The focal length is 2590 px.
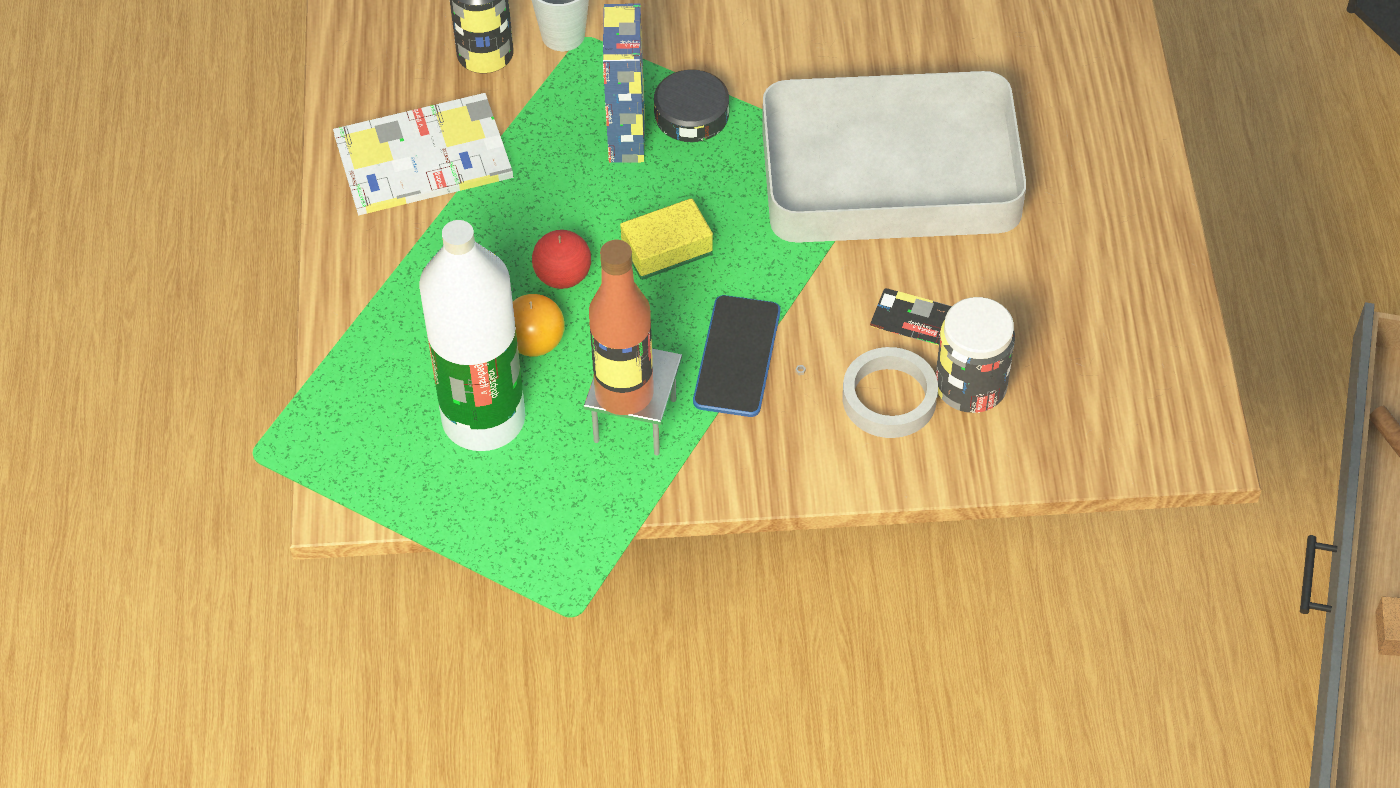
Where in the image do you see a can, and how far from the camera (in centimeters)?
(691,105), 290.2 centimeters

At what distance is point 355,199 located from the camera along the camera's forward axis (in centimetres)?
286.1

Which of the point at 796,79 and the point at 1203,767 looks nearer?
the point at 796,79

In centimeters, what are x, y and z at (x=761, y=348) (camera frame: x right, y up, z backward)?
(6.5, 4.8, -274.4)

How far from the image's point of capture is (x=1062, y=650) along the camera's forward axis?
332.4 cm

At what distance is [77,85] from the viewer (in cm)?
388.6

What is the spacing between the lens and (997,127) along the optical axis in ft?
9.58

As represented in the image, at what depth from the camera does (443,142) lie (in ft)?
9.54

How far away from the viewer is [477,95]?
294.5 centimetres

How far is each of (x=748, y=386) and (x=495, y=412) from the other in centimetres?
27.4

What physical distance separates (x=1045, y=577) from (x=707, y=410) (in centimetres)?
84.1

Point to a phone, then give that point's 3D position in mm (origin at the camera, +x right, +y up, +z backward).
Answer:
[737, 356], at (40, 40, -2739)

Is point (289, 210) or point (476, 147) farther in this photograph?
point (289, 210)

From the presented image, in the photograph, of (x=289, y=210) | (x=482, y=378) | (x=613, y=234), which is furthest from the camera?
(x=289, y=210)

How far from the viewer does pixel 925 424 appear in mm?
2698

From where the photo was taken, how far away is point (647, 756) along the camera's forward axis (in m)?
3.24

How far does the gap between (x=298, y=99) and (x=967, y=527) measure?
1218 mm

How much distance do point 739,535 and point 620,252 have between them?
1.04 meters

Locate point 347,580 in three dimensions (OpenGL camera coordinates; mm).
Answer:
(-463, -245, -3393)
